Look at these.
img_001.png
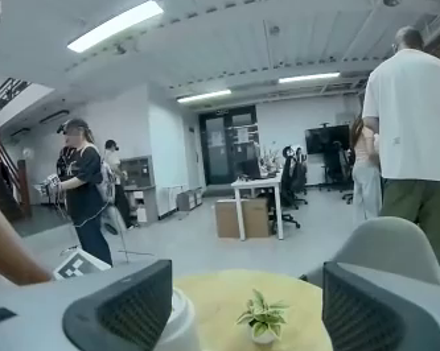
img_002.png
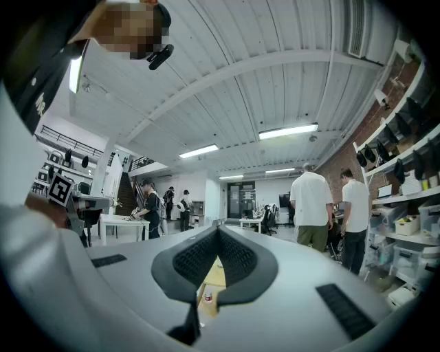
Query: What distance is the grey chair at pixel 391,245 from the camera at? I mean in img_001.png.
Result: 0.53 m.
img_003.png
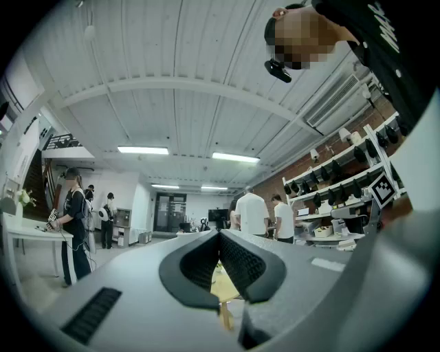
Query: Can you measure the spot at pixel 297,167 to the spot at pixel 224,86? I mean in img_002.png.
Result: 4.51 m.
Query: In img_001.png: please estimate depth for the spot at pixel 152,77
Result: 3.78 m.
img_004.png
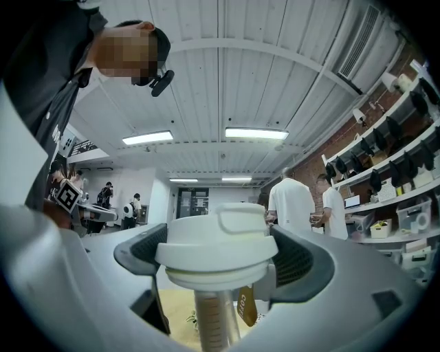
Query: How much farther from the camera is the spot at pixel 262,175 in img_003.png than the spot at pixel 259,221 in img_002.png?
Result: 1.61 m.
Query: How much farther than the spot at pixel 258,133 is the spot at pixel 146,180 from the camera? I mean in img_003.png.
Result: 1.99 m.
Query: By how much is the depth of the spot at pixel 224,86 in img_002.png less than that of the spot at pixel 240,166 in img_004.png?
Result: 2.64 m.
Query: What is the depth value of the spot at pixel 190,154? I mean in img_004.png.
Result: 3.19 m.
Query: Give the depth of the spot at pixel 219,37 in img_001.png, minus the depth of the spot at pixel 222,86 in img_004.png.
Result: 1.31 m.
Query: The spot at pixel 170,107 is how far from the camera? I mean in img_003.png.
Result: 1.57 m.
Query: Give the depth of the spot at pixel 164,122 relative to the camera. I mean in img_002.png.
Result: 2.18 m.
